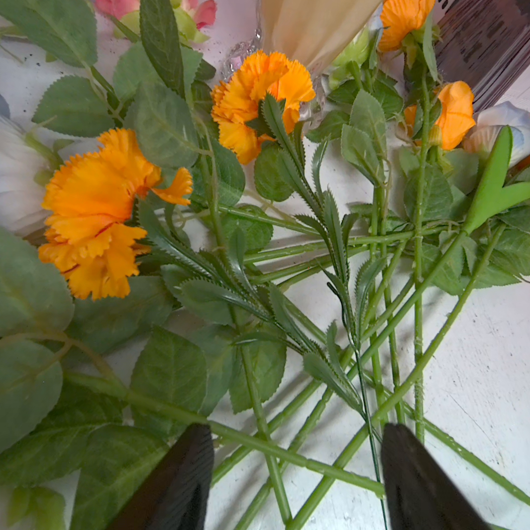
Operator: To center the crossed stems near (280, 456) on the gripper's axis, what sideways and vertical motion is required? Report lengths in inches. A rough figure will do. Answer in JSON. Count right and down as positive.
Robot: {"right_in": 0, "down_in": 3}
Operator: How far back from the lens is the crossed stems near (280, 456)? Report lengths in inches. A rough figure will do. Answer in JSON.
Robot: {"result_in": 7}
